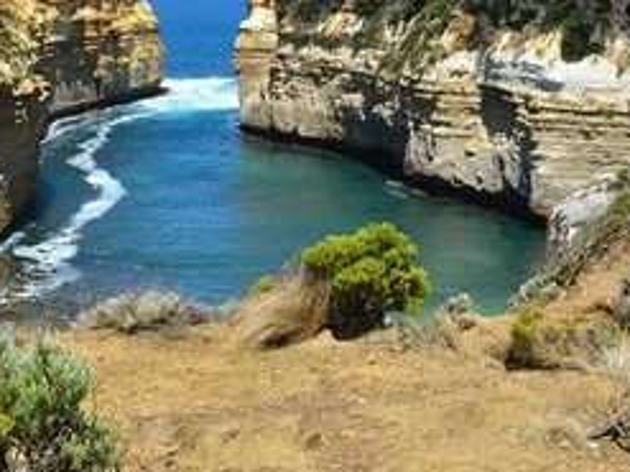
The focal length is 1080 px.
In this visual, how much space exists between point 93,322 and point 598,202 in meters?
10.9

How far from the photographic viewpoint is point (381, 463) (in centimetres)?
874

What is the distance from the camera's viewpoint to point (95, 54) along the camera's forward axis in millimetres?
60105

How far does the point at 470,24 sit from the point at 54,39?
2255 cm

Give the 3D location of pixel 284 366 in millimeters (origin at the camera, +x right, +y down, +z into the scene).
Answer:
(-349, 1403, 11977)

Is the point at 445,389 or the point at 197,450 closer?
the point at 197,450

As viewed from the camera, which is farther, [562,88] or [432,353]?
[562,88]

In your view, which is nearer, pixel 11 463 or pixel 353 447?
pixel 11 463

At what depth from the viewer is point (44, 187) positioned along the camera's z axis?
126ft

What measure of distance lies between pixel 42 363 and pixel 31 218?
2735 cm

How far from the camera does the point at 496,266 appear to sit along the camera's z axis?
101 ft

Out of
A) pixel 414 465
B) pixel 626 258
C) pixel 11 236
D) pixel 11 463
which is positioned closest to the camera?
pixel 11 463

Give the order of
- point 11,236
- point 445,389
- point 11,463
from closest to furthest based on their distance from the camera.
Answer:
1. point 11,463
2. point 445,389
3. point 11,236

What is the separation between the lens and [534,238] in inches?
1362

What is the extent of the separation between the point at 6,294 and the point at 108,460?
1923 cm

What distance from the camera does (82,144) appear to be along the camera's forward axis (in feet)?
163

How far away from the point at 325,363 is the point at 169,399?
1.91 meters

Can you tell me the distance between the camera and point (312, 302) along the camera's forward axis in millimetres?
13341

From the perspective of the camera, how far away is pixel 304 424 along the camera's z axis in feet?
31.1

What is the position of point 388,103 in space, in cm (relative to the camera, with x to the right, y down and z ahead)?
(298, -542, 4460)

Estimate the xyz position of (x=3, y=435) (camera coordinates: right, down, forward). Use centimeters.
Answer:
(-187, 120, 647)

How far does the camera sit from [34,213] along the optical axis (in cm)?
3423

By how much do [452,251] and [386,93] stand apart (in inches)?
554
